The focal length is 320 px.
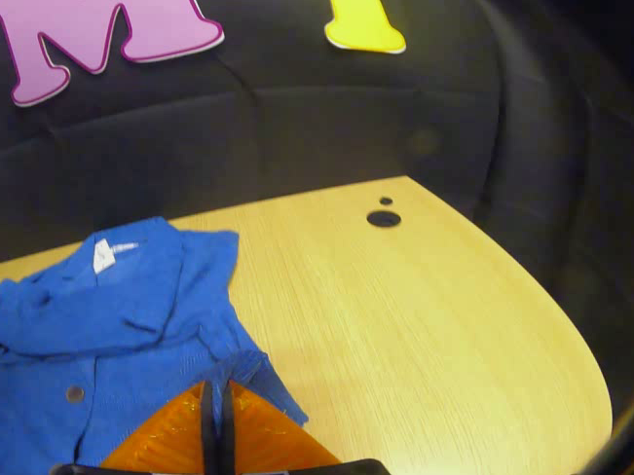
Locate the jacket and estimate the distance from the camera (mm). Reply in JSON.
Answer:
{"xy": [103, 323], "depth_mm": 262}

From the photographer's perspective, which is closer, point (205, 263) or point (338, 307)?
point (338, 307)

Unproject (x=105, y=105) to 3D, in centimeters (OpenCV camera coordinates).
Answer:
(-29.6, -24.3, 35.5)

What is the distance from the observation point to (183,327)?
0.29 meters

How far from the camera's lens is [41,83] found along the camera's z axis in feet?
0.92

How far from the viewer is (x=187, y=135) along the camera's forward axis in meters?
0.44

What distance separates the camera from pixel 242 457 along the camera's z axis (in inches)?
2.79

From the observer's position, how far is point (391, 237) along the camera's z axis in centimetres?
45.6

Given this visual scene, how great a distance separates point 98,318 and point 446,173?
732 mm

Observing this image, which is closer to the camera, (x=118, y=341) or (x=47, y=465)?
(x=47, y=465)

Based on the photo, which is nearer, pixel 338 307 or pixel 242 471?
pixel 242 471

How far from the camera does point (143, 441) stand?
0.07 metres

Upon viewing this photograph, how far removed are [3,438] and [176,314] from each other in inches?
10.27

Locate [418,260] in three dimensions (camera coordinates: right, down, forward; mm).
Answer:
(139, 31, 406)

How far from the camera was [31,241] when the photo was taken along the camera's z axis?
17.06 inches

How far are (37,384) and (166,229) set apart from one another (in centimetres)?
33.6

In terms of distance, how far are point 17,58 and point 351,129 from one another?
58.4cm

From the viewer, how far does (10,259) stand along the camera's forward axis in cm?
42.9
